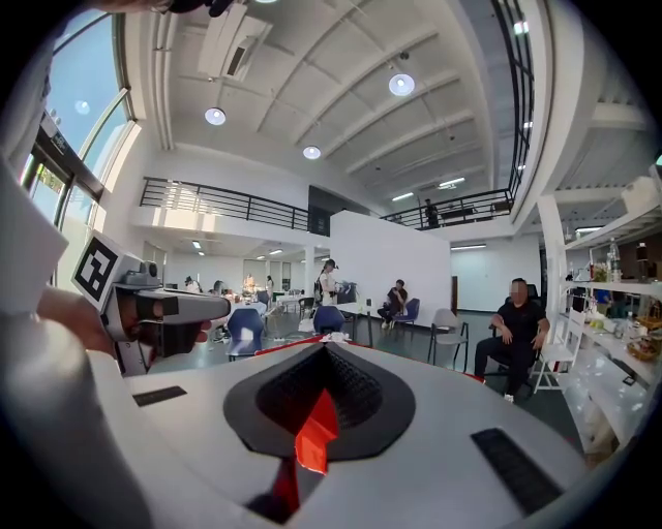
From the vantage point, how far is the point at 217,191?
11.726 ft

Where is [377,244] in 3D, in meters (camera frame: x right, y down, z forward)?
(1.360, -0.612, 4.204)

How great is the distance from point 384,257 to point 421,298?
139.3 cm

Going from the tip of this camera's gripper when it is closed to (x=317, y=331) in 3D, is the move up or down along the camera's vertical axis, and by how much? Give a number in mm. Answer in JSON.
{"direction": "down", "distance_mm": 820}

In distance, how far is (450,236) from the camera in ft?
12.863

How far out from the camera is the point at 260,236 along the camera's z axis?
13.699 feet

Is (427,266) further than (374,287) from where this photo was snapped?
No

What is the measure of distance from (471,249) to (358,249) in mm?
3811

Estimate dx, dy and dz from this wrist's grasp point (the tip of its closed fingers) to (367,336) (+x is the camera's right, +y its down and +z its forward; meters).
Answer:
(0.841, 1.413, 2.962)

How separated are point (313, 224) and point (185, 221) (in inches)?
197.84

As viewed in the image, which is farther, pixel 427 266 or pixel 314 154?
pixel 314 154

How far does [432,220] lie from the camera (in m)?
4.672

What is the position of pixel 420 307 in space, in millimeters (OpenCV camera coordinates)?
(2178, 966, 3315)

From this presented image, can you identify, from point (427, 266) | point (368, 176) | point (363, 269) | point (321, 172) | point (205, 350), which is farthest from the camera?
point (368, 176)

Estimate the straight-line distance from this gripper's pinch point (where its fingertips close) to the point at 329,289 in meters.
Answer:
2.770

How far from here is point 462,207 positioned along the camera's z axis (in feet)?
12.346

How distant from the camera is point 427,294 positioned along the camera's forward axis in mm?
3232

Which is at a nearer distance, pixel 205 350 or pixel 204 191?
pixel 205 350

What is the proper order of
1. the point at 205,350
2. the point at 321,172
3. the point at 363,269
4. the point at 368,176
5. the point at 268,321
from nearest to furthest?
1. the point at 205,350
2. the point at 268,321
3. the point at 363,269
4. the point at 321,172
5. the point at 368,176

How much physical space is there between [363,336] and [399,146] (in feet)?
20.604

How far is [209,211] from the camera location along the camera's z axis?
3.511 meters

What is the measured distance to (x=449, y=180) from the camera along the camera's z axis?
5.568 m

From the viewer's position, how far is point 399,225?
3.765 meters

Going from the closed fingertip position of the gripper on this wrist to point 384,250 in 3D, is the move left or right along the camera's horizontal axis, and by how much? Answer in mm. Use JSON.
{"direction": "right", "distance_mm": 1518}

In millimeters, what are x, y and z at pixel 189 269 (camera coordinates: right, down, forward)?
(-5574, 110, 5128)

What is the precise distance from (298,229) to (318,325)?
3.620 meters

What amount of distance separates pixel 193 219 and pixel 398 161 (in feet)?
24.109
